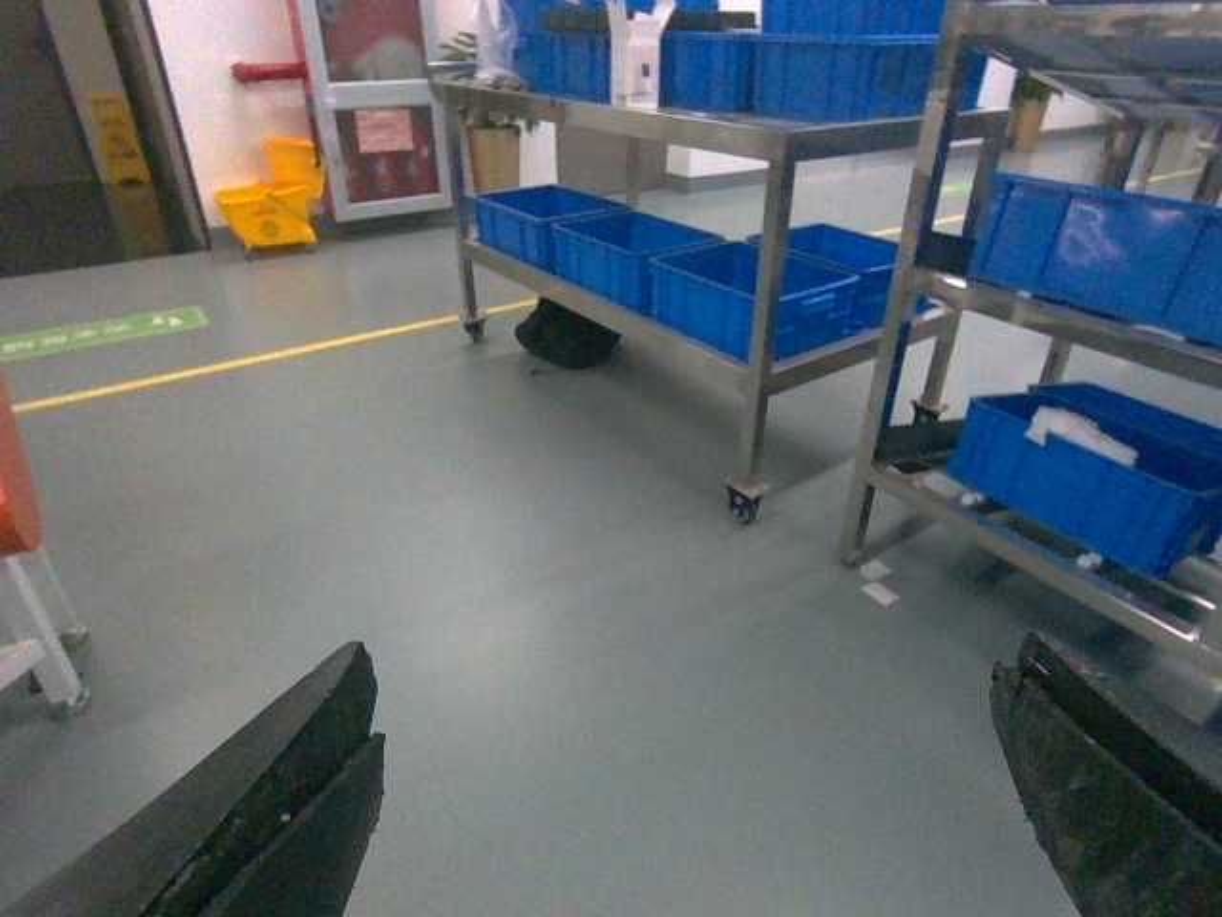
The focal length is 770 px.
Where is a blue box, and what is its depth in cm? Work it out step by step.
Location: (1127, 256)
Endpoints: (1094, 309), (1125, 193)
Apparent size = √((1125 − 1094)² + (309 − 193)²) = 120 px
Physical size ≈ 17.4 cm
Distance = focal length × physical size / apparent size = 770 × 17.4 / 120 = 111.6 cm
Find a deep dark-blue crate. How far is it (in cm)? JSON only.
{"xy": [1142, 516], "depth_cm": 130.8}
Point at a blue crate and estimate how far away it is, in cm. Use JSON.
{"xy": [604, 253], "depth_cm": 211.6}
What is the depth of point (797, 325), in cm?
176.1
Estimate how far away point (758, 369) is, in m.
1.695
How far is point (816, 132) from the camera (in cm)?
150.2
